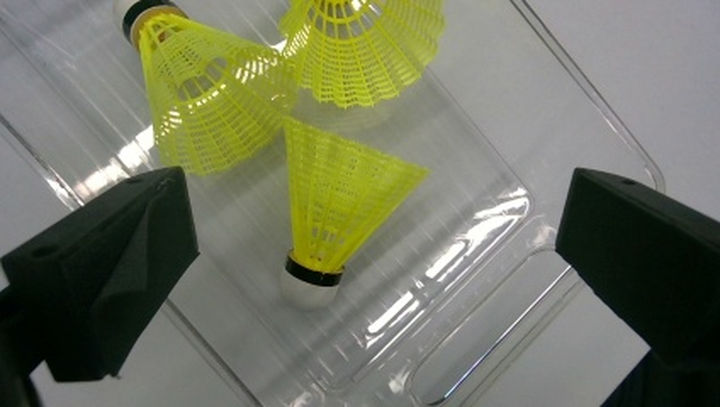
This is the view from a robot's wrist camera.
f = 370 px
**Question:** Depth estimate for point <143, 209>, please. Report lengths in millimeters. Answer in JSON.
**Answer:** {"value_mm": 69}

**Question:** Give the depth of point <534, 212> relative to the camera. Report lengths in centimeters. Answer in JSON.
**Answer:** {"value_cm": 20.7}

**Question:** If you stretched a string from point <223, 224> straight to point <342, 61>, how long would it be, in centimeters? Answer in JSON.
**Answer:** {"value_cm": 9.5}

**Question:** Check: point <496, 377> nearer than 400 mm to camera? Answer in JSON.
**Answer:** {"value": true}

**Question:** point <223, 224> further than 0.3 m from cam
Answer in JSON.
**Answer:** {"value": false}

